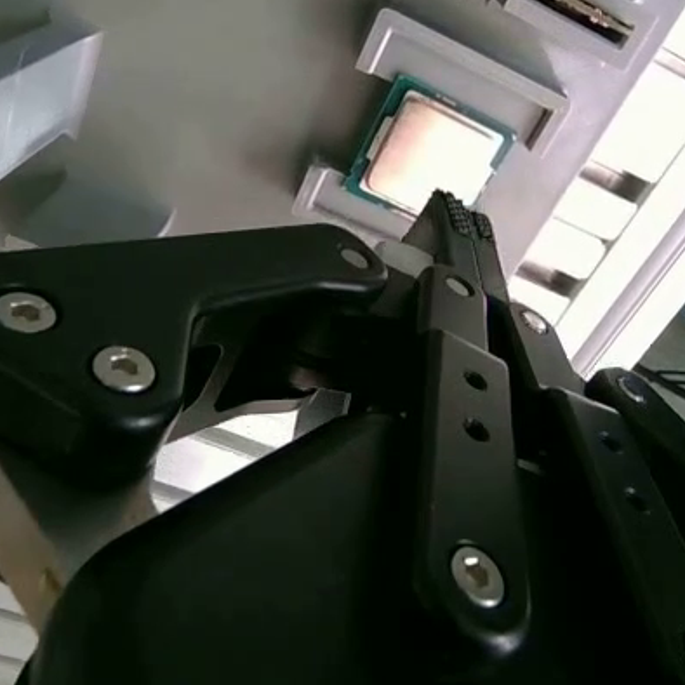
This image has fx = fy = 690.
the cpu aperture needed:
3.6 cm
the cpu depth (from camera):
19.2 cm
